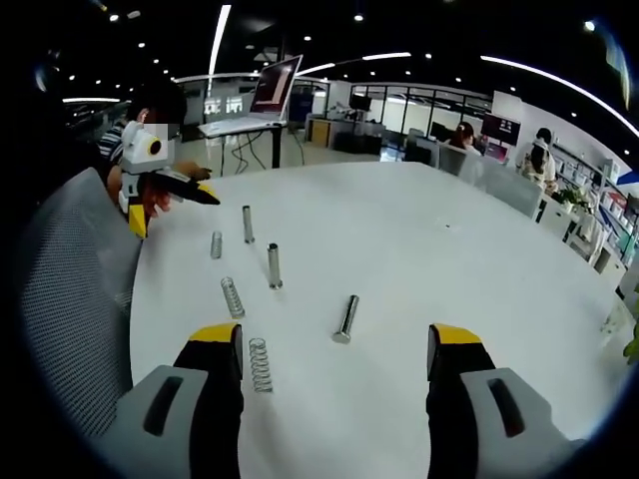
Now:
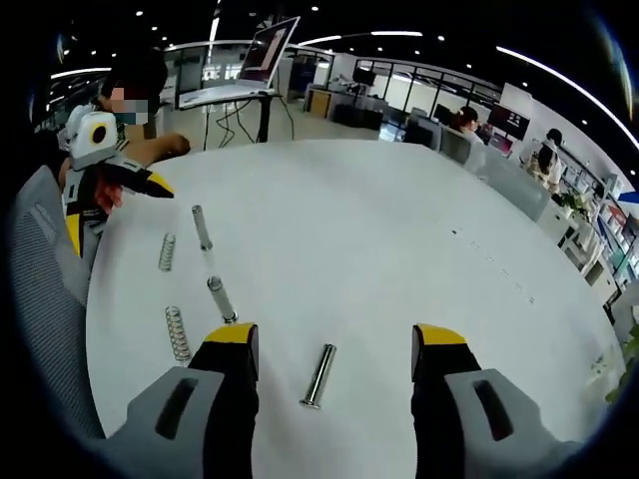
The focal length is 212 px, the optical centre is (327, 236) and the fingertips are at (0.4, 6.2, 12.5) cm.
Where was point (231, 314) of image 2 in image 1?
[277, 281]
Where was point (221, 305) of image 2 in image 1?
[269, 275]
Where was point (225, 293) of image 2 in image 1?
[277, 258]
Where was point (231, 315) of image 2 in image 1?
[277, 282]
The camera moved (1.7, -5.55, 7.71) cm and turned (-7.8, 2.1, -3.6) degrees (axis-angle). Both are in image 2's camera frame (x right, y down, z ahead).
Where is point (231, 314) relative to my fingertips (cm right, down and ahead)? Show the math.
In image 1: (277, 281)
Lens distortion: too large to triangulate
Depth by eye ≈ 16.5 cm
Right of the camera ≈ -8.6 cm
Down from the camera ≈ 7.0 cm
From the fingertips = (right, down, depth) − fingertips = (-8.6, 7.0, 16.5) − (0.4, 6.2, 12.5) = (-9.0, 0.8, 4.0) cm
If I closed now, would that point be between the fingertips? no
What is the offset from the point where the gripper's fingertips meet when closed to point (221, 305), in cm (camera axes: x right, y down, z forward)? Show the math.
In image 1: (269, 275)
Lens distortion: too large to triangulate
Depth by eye ≈ 15.0 cm
Right of the camera ≈ -8.7 cm
Down from the camera ≈ 5.7 cm
From the fingertips = (right, down, depth) − fingertips = (-8.7, 5.7, 15.0) − (0.4, 6.2, 12.5) = (-9.1, -0.5, 2.5) cm
If I closed now, would that point be between the fingertips? no
